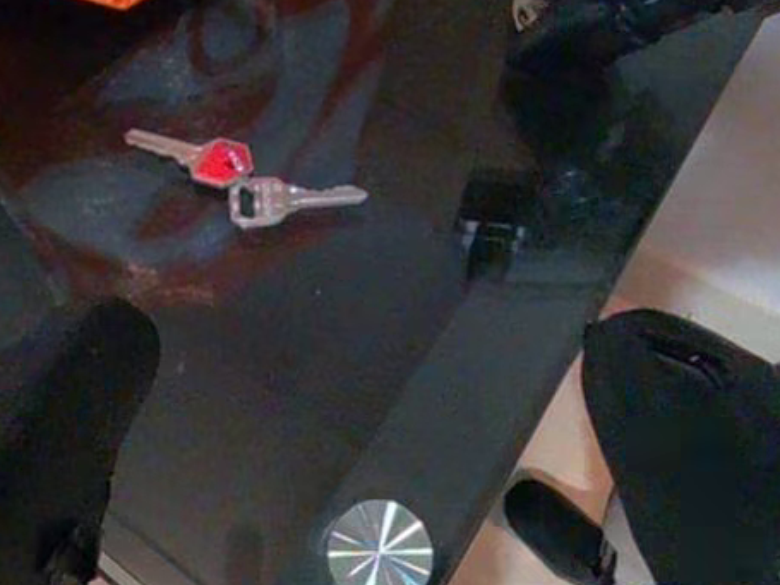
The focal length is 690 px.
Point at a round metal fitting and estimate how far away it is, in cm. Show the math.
Location: (378, 554)
Opposite edges: (324, 561), (433, 553)
Size in pixels = sqrt((433 - 324)^2 + (561 - 553)^2) = 109 px
True size: about 3.1 cm
Distance from the camera = focal length * true size / size in pixels = 690 * 3.1 / 109 = 19.6 cm
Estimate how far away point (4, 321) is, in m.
0.22
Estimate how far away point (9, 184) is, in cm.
24.8
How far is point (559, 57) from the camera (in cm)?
25.6
